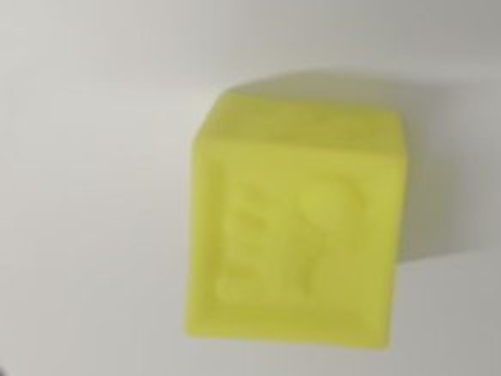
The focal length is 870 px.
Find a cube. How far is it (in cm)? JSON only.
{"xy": [299, 181], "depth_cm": 22.0}
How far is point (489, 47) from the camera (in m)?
0.259
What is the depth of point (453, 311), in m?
0.283
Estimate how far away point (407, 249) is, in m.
0.277
